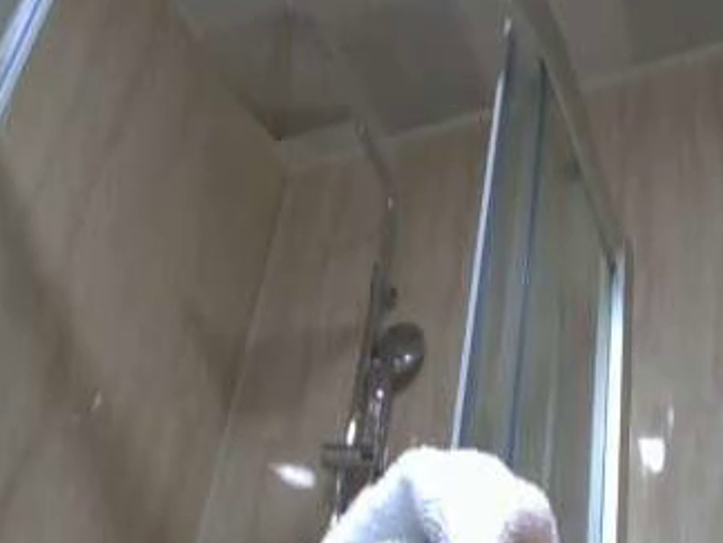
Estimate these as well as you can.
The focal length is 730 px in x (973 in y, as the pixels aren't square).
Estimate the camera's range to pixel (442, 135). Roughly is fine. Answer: approximately 1.7 meters
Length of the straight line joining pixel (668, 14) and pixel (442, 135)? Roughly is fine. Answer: approximately 0.5 meters
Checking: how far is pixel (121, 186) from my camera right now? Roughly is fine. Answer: approximately 1.5 meters
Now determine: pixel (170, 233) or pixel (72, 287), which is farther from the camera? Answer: pixel (170, 233)
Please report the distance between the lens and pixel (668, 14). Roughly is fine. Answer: approximately 1.3 meters
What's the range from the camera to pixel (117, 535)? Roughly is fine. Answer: approximately 1.4 meters
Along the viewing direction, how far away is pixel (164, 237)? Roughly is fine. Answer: approximately 1.5 meters
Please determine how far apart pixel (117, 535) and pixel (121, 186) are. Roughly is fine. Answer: approximately 0.5 meters
